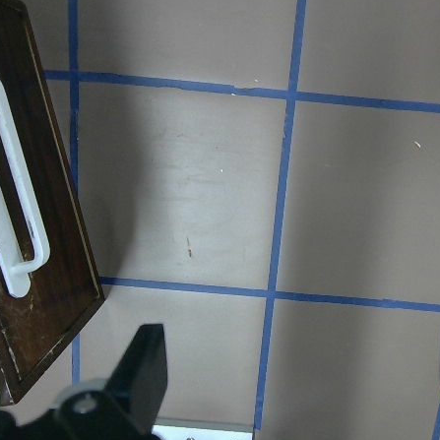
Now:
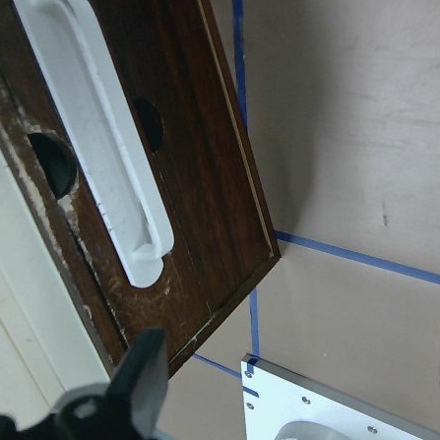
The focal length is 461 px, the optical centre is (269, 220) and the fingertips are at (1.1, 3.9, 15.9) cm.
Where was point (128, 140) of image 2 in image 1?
[24, 173]
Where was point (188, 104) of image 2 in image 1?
[39, 166]
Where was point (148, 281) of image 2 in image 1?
[21, 292]
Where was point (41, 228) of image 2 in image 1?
out of view
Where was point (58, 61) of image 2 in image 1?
out of view
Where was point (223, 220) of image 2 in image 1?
[65, 261]
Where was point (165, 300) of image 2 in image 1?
[30, 314]
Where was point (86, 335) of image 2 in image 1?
out of view
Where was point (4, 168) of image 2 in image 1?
out of view
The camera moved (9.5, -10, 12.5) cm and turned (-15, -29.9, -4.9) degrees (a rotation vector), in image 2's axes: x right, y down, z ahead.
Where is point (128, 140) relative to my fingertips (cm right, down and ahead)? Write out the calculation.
In image 1: (24, 173)
Lens distortion: small
Corrected for the turn = (24, 173) rotated by (15, 29.9, 4.9) degrees = (289, 46)
Shift in x = 289 - 128 = 161 px
Pixels from centre = 289 - 269 = 20 px
Depth = (focal length × move right - pixels from centre × move ahead) / shift = (461 × 9.5 - 20 × 12.5) / 161 = (4379.5 - 250) / 161 = 4129.5 / 161 = 25.6 cm
Right of the camera = (x - centre x) × depth / focal length = (128 - 269) × 25.6 / 461 = -7.8 cm
Down from the camera = (y - centre y) × depth / focal length = (140 - 220) × 25.6 / 461 = -4.4 cm
Offset = (right, down, depth) - fingertips = (-7.8, -4.4, 25.6) - (1.1, 3.9, 15.9) = (-8.9, -8.3, 9.7) cm
Between the fingers? no
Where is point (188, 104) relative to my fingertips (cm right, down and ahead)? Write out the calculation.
In image 1: (39, 166)
Lens distortion: small
Corrected for the turn = (39, 166) rotated by (15, 29.9, 4.9) degrees = (301, 38)
Shift in x = 301 - 188 = 113 px
Pixels from centre = 301 - 269 = 32 px
Depth = (focal length × move right - pixels from centre × move ahead) / shift = (461 × 9.5 - 32 × 12.5) / 113 = (4379.5 - 400) / 113 = 3979.5 / 113 = 35.2 cm
Right of the camera = (x - centre x) × depth / focal length = (188 - 269) × 35.2 / 461 = -6.2 cm
Down from the camera = (y - centre y) × depth / focal length = (104 - 220) × 35.2 / 461 = -8.9 cm
Offset = (right, down, depth) - fingertips = (-6.2, -8.9, 35.2) - (1.1, 3.9, 15.9) = (-7.3, -12.8, 19.3) cm
Between the fingers? no
